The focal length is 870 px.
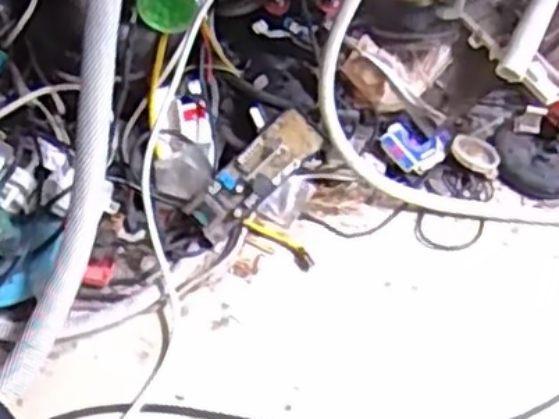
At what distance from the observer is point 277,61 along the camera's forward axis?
106.4 cm

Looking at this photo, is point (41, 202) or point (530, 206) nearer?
point (41, 202)

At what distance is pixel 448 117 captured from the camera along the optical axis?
1.125 meters

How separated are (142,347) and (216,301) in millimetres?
97

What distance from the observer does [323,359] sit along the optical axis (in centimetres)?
95.5

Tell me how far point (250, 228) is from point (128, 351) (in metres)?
0.201

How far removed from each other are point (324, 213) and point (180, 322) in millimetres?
222

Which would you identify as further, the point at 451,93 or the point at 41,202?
the point at 451,93

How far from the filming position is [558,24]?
1076mm

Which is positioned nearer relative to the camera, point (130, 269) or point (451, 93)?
point (130, 269)

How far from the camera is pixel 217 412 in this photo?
2.975 ft

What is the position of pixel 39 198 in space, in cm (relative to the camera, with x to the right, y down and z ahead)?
(-27.0, -1.3, 98.5)

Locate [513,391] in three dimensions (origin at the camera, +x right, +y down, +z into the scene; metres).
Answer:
(0.248, 0.192, 0.935)

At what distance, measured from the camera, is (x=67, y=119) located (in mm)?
1051

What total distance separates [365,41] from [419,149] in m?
0.158

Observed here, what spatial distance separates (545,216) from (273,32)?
1.338ft

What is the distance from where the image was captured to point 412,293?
1.011 m

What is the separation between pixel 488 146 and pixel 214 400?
1.557 ft

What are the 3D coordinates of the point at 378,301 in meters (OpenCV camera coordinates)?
(0.114, 0.104, 1.004)

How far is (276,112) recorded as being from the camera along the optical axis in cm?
101.1

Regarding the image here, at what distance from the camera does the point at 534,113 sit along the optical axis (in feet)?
3.643
